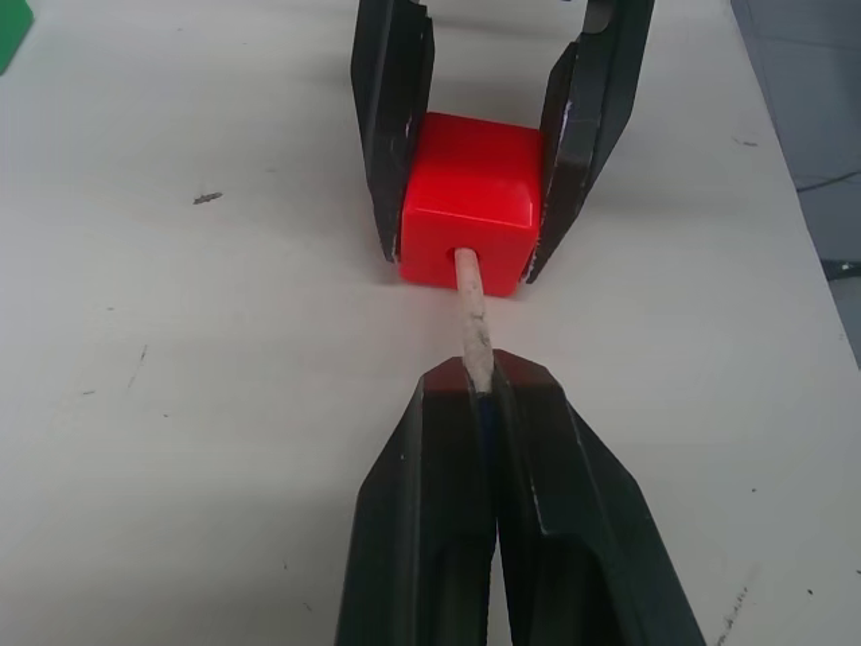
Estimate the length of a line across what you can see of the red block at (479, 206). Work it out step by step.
Actual size ≈ 2.9 cm
Edge pixels: (406, 194), (539, 216)
Size in pixels = sqrt((539 - 406)^2 + (216 - 194)^2) = 135 px
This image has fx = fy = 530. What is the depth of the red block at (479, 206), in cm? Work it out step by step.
Depth = focal length * actual size / size in pixels = 530 * 2.9 / 135 = 11.4 cm
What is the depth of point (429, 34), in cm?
11.3
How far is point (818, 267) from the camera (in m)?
0.152
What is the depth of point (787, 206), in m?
0.161
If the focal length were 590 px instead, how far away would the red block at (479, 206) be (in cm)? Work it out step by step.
Depth = focal length * actual size / size in pixels = 590 * 2.9 / 135 = 12.7 cm
